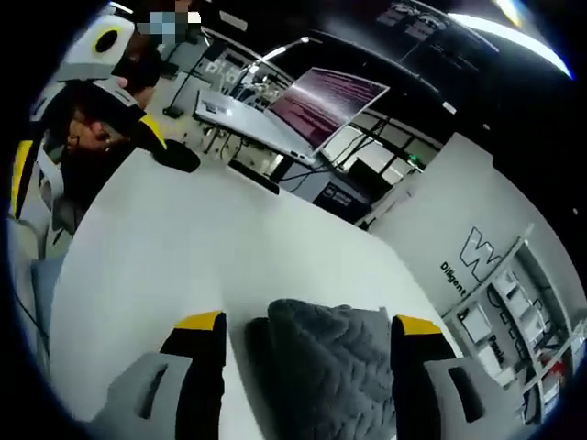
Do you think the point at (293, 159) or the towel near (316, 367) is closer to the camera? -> towel near (316, 367)
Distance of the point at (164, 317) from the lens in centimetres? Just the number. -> 12
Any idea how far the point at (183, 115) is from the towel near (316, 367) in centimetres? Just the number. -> 393
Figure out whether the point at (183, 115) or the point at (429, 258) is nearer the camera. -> point at (429, 258)
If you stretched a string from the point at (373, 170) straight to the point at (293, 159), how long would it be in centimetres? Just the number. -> 343
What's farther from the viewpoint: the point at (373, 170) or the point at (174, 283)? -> point at (373, 170)
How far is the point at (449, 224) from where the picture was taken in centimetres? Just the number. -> 208
